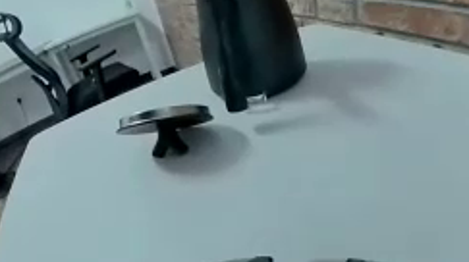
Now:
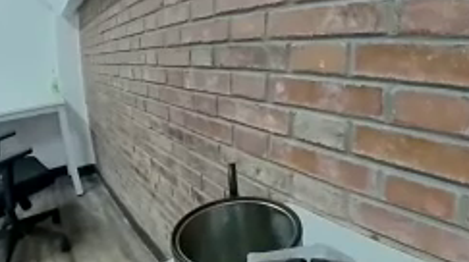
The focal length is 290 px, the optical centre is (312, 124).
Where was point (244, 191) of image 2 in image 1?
hidden
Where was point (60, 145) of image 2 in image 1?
[142, 54]
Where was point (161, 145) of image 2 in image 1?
hidden
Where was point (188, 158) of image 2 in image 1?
hidden
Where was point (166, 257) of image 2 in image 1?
hidden
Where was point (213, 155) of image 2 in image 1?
hidden
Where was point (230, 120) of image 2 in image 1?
out of view
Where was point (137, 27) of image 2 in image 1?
out of view
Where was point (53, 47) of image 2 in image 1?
out of view
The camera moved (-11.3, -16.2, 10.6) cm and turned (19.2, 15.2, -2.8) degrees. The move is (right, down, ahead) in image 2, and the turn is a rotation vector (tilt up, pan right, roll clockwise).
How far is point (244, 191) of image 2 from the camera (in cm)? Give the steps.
In image 1: hidden, so can't triangulate
Estimated depth ≈ 64.7 cm
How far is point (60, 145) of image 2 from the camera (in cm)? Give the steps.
In image 1: (142, 54)
Lens distortion: too large to triangulate
Estimated depth ≈ 197.6 cm
